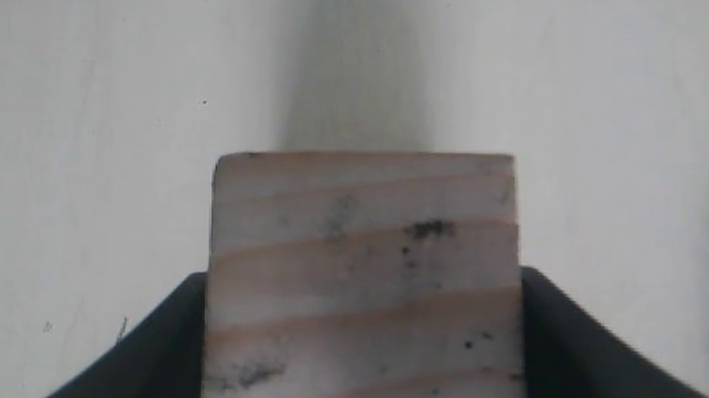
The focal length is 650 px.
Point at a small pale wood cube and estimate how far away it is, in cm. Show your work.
Location: (363, 312)
Endpoints: (208, 314), (520, 314)
Span in pixels = 520 - 208 = 312 px
Physical span ≈ 4.7 cm
Distance from the camera = focal length · physical span / span in pixels = 650 · 4.7 / 312 = 9.8 cm
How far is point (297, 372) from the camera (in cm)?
8.3
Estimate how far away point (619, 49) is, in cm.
33.3
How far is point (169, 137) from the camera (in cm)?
31.7
